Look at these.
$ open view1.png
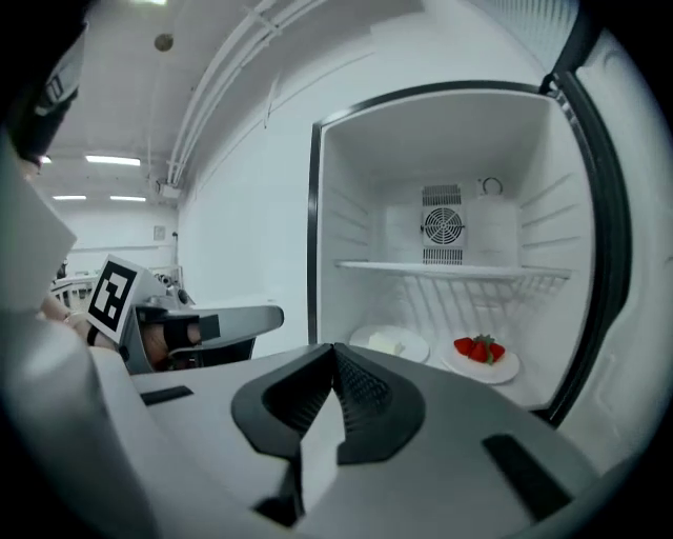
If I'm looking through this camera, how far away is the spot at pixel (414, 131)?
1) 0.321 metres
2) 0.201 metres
2

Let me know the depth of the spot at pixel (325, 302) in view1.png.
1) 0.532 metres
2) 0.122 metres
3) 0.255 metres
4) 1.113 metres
3

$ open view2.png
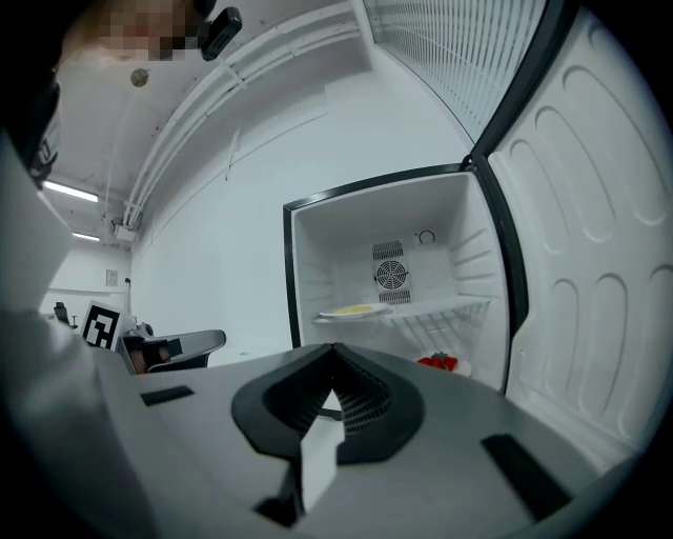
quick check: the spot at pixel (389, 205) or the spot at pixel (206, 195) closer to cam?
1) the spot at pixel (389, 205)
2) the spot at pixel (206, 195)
1

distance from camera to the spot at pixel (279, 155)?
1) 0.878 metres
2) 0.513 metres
1

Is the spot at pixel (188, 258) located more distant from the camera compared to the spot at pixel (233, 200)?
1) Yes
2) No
1

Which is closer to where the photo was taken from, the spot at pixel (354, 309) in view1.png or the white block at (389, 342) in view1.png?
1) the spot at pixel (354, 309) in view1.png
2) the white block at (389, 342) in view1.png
2

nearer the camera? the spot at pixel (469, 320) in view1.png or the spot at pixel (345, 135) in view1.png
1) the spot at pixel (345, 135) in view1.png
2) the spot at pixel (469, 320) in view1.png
1

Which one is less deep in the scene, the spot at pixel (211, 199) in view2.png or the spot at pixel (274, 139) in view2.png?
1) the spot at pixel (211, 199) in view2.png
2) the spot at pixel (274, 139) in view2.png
2

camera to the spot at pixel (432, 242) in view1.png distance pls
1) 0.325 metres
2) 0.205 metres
1

